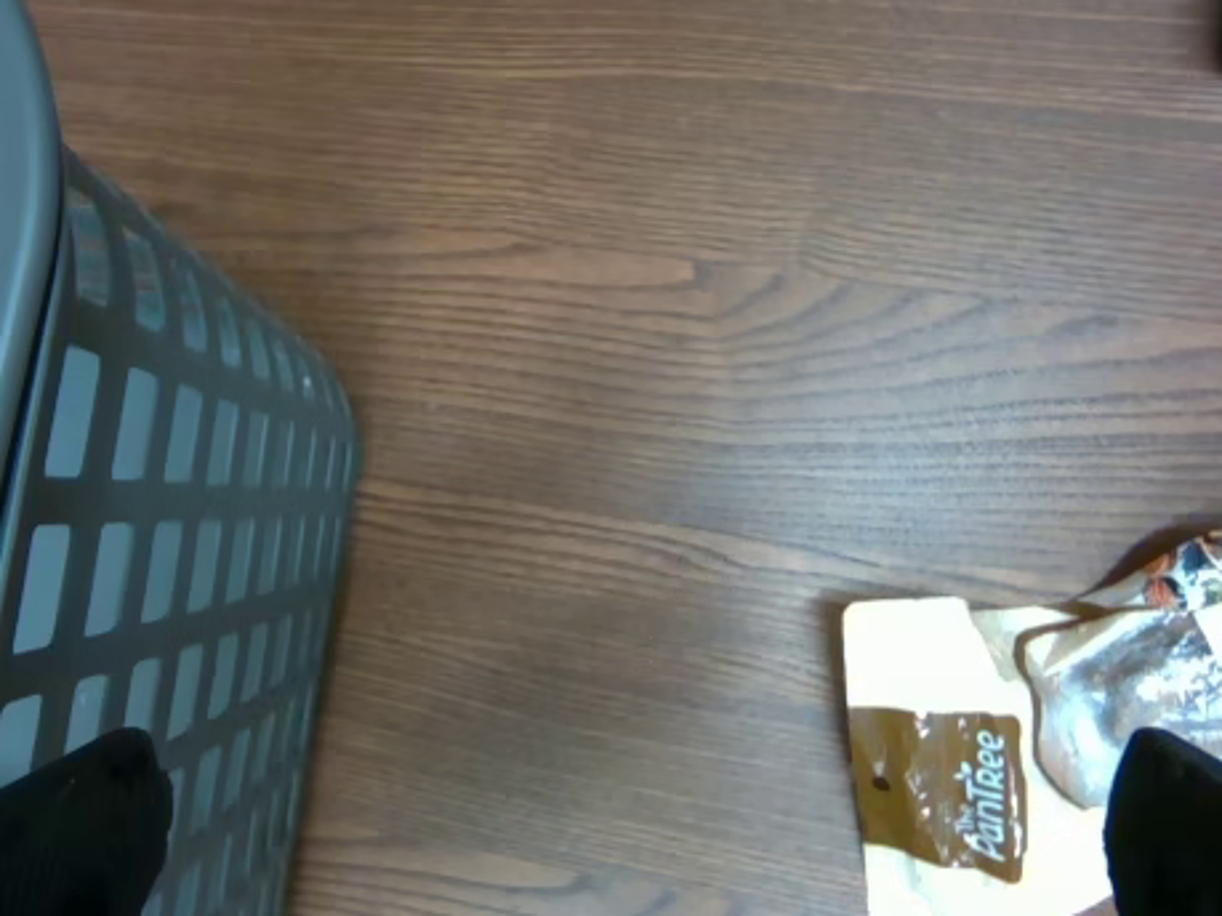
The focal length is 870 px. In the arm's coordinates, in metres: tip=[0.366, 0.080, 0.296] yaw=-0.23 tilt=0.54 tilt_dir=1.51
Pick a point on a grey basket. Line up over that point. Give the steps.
Grey basket: pixel (49, 451)
Going straight down, the gripper lands at: (654, 601)
Error right in the picture ~ -0.112 m
Error up in the picture ~ 0.043 m
Picture right, in the arm's axes = (cos(yaw), sin(yaw)) = (cos(-0.23), sin(-0.23)) = (0.974, -0.228)
Picture up, in the arm's axes = (-sin(yaw), cos(yaw)) = (0.228, 0.974)
Move = error right * picture right + error up * picture up = -0.112 * (0.974, -0.228) + 0.043 * (0.228, 0.974) = (-0.099, 0.067) m
Target = tip + move = (0.366, 0.080) + (-0.099, 0.067) = (0.267, 0.147) m
Length of the move = sqrt((-0.099)**2 + 0.067**2) = 0.120 m
Lined up to begin with (within 0.02 m)? 0.120 >= 0.02, so no
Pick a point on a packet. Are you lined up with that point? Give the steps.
Packet: pixel (1220, 651)
Going straight down, the gripper lands at: (654, 601)
Error right in the picture ~ 0.222 m
Error up in the picture ~ -0.013 m
Picture right, in the arm's axes = (cos(yaw), sin(yaw)) = (cos(-0.23), sin(-0.23)) = (0.974, -0.228)
Picture up, in the arm's axes = (-sin(yaw), cos(yaw)) = (0.228, 0.974)
Move = error right * picture right + error up * picture up = 0.222 * (0.974, -0.228) + (-0.013) * (0.228, 0.974) = (0.213, -0.063) m
Target = tip + move = (0.366, 0.080) + (0.213, -0.063) = (0.579, 0.017) m
Length of the move = sqrt(0.213**2 + (-0.063)**2) = 0.222 m
Lined up (within 0.02 m)? 0.222 >= 0.02, so no
